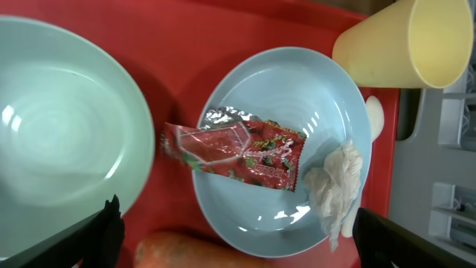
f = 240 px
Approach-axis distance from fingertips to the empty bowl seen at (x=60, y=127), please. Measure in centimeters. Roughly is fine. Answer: Roughly 8 centimeters
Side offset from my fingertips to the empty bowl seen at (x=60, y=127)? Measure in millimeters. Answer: Left: 121 millimeters
